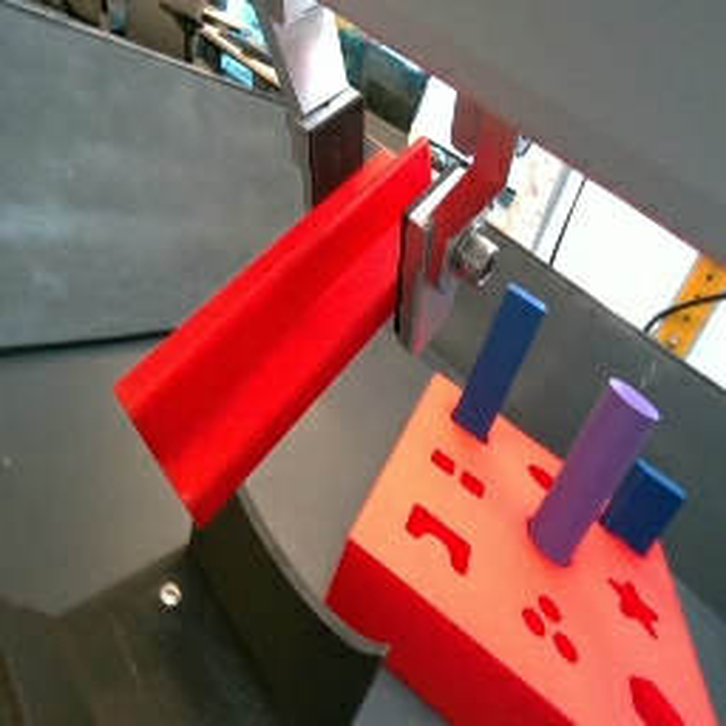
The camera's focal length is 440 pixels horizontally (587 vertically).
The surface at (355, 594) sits twenty-six centimetres from the camera.
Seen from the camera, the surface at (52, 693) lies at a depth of seventeen centimetres.
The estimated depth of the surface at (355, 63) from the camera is three hundred sixty-three centimetres.
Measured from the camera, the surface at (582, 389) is fifty-two centimetres away.
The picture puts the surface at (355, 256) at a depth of thirteen centimetres.
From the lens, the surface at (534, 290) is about fifty-five centimetres away.
